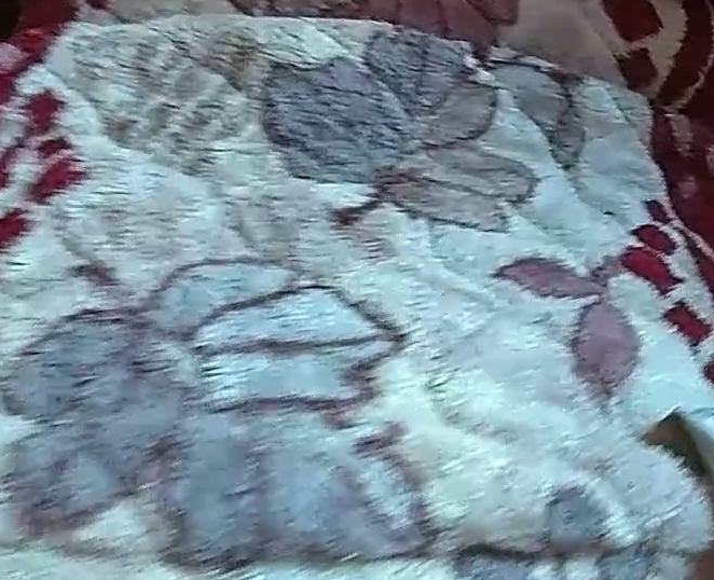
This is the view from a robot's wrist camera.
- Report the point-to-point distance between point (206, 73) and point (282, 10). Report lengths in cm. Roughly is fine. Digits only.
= 6
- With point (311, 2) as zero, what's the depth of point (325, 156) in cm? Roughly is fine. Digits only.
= -5
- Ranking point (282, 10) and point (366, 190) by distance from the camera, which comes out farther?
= point (282, 10)
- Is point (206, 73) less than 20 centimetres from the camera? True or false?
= False.
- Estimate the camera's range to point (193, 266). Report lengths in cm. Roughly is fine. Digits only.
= 24
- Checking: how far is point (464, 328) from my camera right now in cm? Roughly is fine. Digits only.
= 24
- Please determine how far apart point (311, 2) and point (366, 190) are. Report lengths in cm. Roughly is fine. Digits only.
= 13
